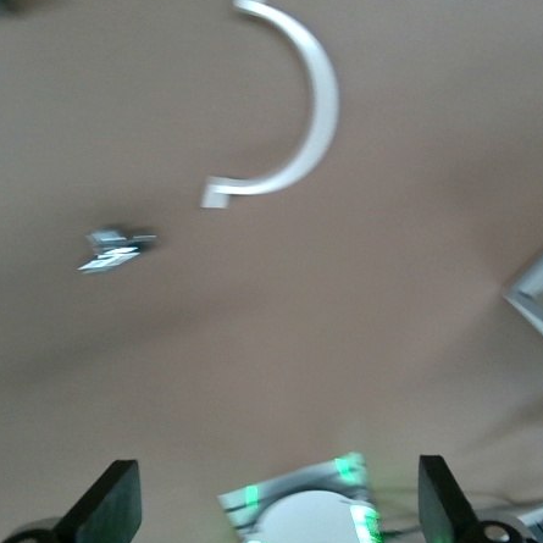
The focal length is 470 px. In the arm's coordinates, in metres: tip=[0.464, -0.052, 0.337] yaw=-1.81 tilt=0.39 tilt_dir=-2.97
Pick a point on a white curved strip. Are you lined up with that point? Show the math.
White curved strip: pixel (325, 101)
Where the gripper would land: (242, 206)
Gap right in the picture ≈ 0.083 m
Gap up in the picture ≈ 0.095 m
Picture right, in the arm's axes = (cos(yaw), sin(yaw)) = (cos(-1.81), sin(-1.81)) = (-0.237, -0.972)
Picture up, in the arm's axes = (-sin(yaw), cos(yaw)) = (0.972, -0.237)
Move = gap right × picture right + gap up × picture up = 0.083 × (-0.237, -0.972) + 0.095 × (0.972, -0.237) = (0.073, -0.103) m
Target = tip + move = (0.464, -0.052) + (0.073, -0.103) = (0.537, -0.155) m
Length of the move = √(0.073² + (-0.103)²) = 0.126 m
Lined up (within 0.02 m)? 0.126 ≥ 0.02, so no
